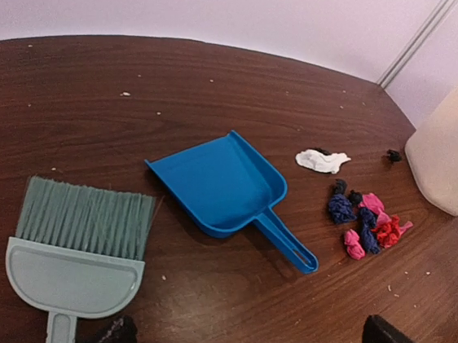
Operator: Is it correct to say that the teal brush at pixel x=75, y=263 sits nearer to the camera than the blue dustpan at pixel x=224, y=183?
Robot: yes
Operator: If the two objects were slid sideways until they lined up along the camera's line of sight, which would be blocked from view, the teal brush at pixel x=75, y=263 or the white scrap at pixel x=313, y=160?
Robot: the white scrap
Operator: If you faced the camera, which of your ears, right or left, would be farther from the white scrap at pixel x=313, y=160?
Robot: right
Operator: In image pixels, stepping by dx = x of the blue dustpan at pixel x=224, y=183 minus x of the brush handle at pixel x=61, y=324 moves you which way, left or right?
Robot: right
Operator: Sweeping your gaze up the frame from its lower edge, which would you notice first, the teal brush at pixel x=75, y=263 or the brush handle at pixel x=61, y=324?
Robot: the brush handle
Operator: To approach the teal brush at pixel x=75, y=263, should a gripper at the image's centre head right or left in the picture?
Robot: left
